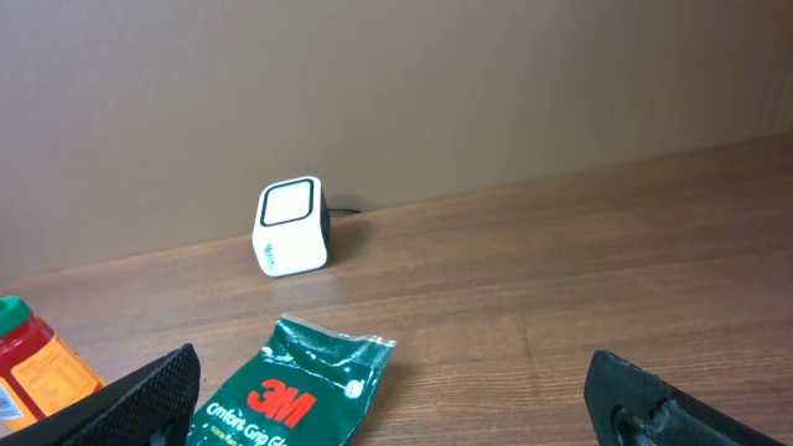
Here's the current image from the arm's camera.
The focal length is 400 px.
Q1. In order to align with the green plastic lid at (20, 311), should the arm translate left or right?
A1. Left

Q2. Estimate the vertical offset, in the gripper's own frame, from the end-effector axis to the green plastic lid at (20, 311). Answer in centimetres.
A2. 7.6 cm down

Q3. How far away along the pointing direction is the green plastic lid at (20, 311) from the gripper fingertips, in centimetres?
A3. 12.0 cm

